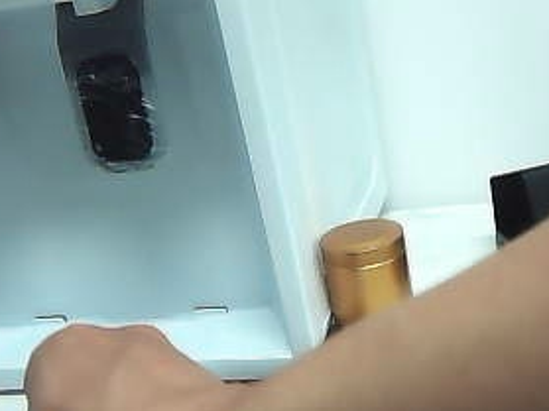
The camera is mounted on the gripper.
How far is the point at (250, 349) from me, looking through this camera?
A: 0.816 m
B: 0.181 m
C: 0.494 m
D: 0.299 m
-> C
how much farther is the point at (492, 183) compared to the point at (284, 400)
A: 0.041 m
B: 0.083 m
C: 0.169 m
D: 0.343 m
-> D
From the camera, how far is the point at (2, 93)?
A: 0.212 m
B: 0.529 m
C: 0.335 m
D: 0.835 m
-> B
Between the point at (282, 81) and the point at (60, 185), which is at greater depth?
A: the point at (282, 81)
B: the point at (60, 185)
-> B
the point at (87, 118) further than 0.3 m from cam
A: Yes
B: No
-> A
